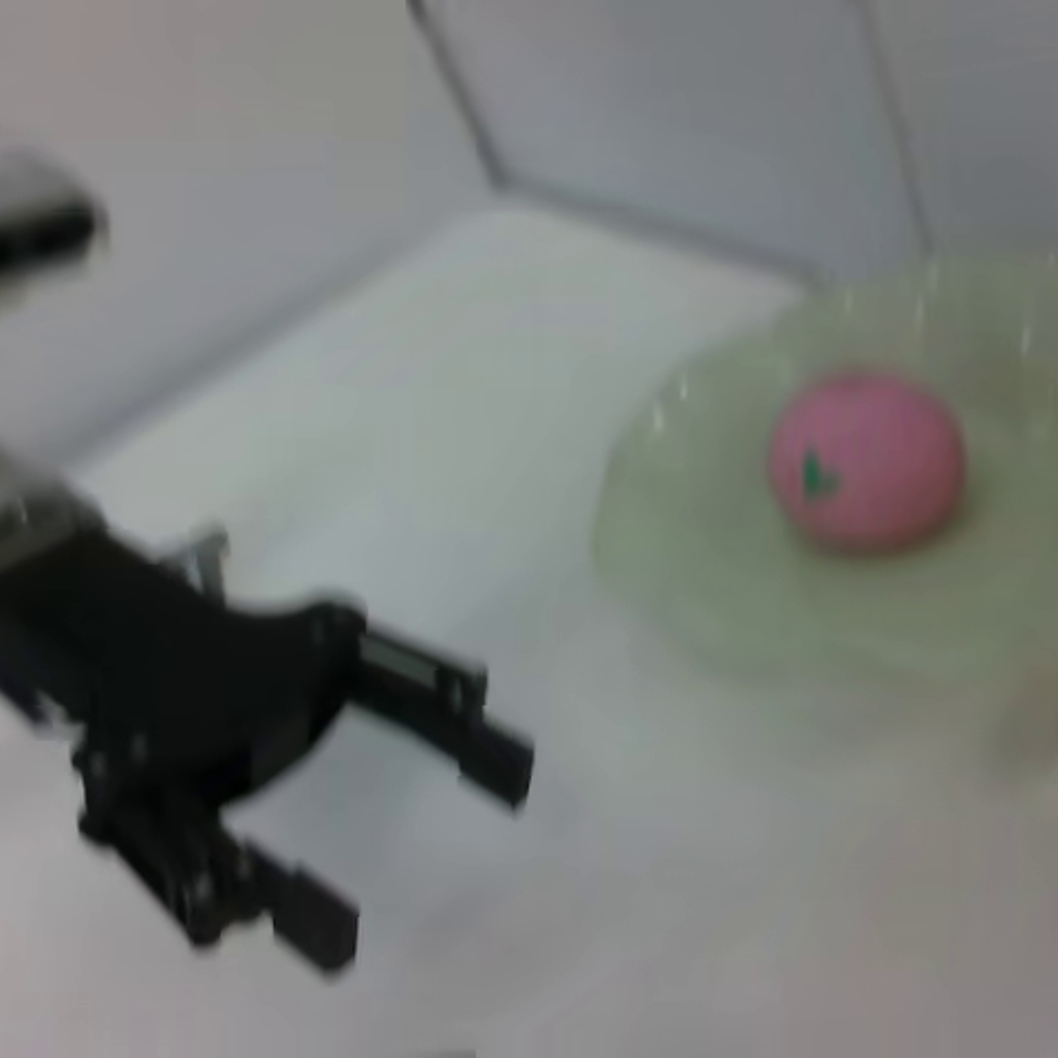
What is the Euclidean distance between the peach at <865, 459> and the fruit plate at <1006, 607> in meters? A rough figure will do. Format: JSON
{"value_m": 0.07}
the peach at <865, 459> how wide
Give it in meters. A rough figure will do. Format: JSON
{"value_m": 0.07}
